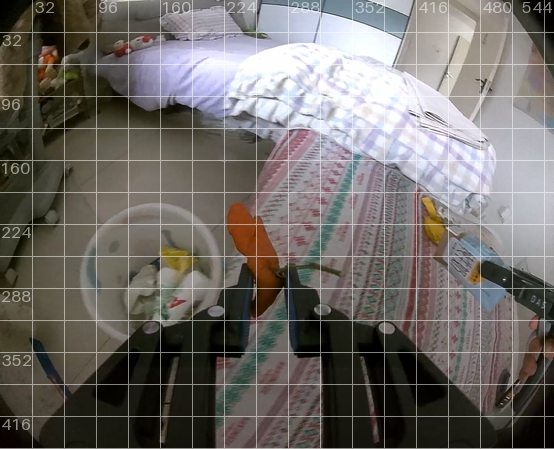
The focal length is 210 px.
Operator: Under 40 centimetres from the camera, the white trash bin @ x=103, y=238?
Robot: Yes.
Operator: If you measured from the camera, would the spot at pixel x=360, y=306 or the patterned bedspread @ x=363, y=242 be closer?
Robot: The spot at pixel x=360, y=306.
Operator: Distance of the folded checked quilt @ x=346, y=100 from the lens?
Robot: 38 centimetres.
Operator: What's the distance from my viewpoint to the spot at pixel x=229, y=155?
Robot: 85 centimetres.
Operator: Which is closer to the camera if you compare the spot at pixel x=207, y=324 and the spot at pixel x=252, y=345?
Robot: The spot at pixel x=207, y=324.
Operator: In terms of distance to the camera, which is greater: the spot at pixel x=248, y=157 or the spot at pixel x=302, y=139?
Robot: The spot at pixel x=248, y=157.
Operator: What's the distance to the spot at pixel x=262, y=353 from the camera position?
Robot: 17 centimetres.
